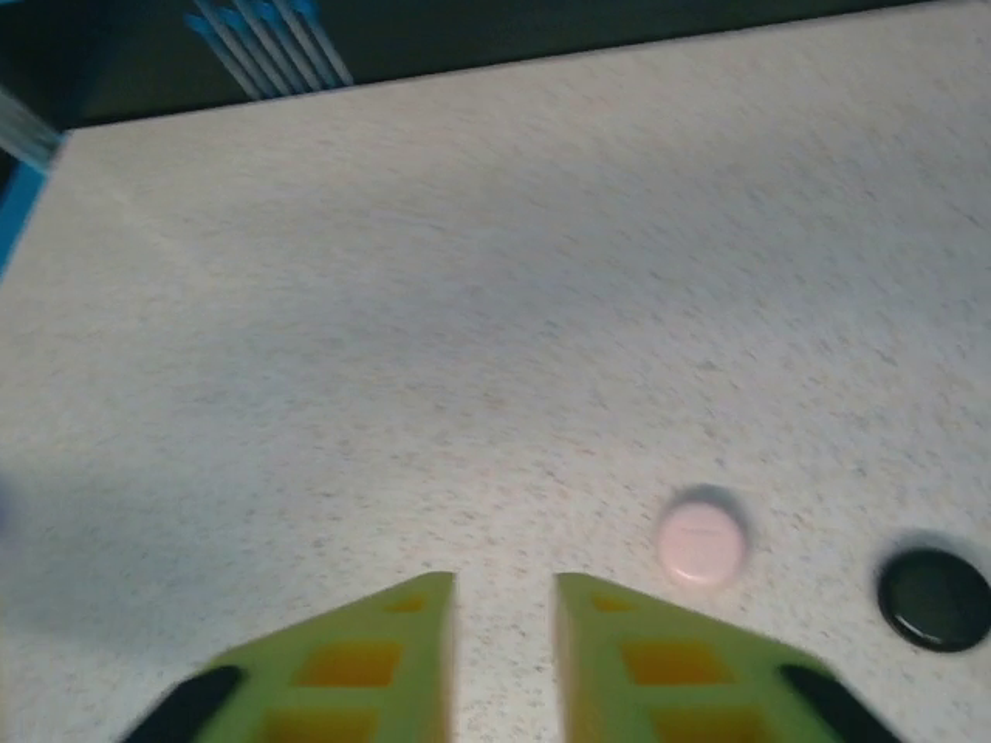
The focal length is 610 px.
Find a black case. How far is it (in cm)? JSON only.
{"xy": [934, 599], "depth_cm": 28.8}
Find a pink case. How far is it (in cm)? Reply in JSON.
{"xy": [702, 542], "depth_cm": 33.3}
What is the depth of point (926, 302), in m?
0.36
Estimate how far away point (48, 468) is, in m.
0.51
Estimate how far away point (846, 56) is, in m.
0.43
